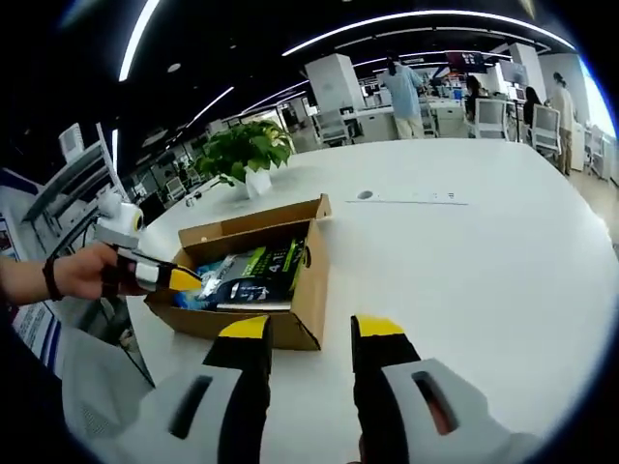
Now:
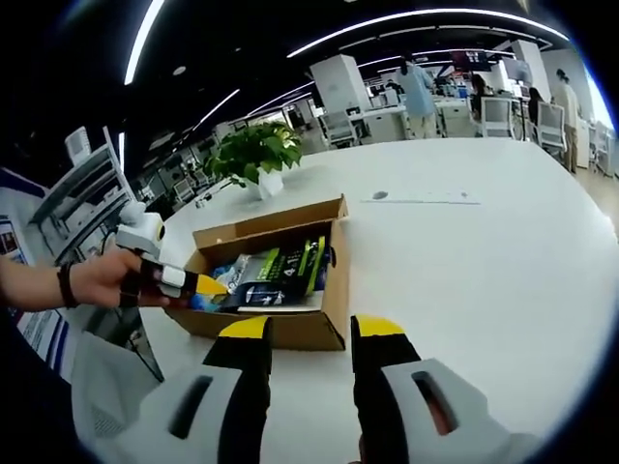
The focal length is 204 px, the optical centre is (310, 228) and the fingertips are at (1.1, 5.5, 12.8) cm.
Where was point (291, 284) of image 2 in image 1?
[275, 281]
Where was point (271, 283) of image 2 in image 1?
[255, 279]
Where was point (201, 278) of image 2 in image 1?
[175, 273]
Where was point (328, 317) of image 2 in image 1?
[297, 317]
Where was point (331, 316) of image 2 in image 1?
[301, 316]
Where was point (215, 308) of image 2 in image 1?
[198, 306]
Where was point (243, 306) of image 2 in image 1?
[222, 303]
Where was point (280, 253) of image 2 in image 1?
[267, 251]
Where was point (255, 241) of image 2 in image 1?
[240, 239]
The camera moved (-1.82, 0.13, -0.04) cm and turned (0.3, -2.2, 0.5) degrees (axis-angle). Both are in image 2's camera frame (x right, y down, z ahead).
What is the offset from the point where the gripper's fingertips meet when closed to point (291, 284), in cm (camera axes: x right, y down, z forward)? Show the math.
In image 1: (275, 281)
Lens distortion: small
Corrected for the turn = (275, 281) rotated by (-0.3, 2.2, -0.5) degrees = (283, 282)
Disparity in x = 283 - 291 = -8 px, too small to triangulate
Estimated depth ≈ 23.5 cm
Right of the camera ≈ -2.2 cm
Down from the camera ≈ 6.7 cm
Offset = (right, down, depth) - fingertips = (-2.2, 6.7, 23.5) - (1.1, 5.5, 12.8) = (-3.3, 1.2, 10.7) cm
Between the fingers? no
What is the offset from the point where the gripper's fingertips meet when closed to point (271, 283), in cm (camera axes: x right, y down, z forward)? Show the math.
In image 1: (255, 279)
Lens distortion: too large to triangulate
Estimated depth ≈ 24.9 cm
Right of the camera ≈ -4.9 cm
Down from the camera ≈ 7.0 cm
Offset = (right, down, depth) - fingertips = (-4.9, 7.0, 24.9) - (1.1, 5.5, 12.8) = (-6.0, 1.5, 12.1) cm
Between the fingers? no
